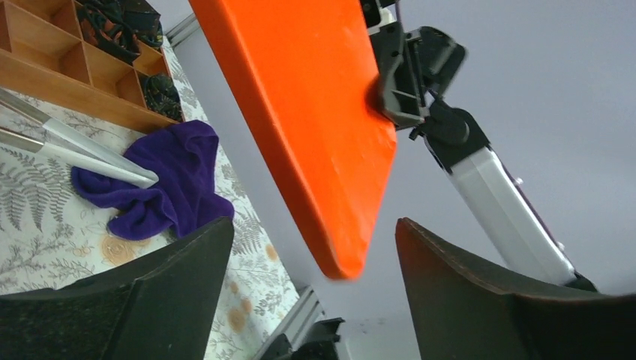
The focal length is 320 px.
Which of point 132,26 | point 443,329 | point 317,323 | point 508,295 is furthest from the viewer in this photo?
point 132,26

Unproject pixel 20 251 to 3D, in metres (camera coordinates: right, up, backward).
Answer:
(-0.286, -0.065, -0.305)

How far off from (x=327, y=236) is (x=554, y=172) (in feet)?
2.351

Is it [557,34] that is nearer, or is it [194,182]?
[194,182]

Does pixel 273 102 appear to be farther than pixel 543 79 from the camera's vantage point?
No

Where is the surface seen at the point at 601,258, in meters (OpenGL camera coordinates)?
(0.579, -0.154, -0.655)

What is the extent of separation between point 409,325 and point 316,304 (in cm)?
22.8

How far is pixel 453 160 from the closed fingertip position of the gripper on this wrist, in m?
0.275

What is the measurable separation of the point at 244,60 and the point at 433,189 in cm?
68.0

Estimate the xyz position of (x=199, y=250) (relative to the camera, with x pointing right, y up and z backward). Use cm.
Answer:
(-4.0, -2.2, -10.7)

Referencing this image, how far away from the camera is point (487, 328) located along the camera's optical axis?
69 mm

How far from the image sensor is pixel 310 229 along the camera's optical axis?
0.445 ft

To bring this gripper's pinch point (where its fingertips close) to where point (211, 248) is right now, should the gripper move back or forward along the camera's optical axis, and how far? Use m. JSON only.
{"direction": "back", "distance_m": 0.031}

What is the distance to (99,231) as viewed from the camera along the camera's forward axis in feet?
1.264

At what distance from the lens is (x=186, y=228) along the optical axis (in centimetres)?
48.7

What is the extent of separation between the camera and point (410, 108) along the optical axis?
0.297 meters

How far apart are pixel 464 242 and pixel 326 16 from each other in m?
0.657

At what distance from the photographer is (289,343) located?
23.57 inches

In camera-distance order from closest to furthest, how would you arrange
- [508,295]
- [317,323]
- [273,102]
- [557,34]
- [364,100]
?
[508,295]
[273,102]
[364,100]
[317,323]
[557,34]

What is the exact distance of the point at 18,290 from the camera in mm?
291

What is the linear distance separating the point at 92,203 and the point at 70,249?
2.68 inches

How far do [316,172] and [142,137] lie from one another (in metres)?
0.458

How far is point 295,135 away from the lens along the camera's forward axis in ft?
0.430

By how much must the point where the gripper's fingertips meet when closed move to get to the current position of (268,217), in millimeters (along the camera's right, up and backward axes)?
(-129, -66, -670)

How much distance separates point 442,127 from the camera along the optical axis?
363mm

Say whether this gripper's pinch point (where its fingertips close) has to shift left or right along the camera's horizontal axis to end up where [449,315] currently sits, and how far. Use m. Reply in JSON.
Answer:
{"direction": "right", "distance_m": 0.038}

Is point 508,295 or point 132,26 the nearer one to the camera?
point 508,295
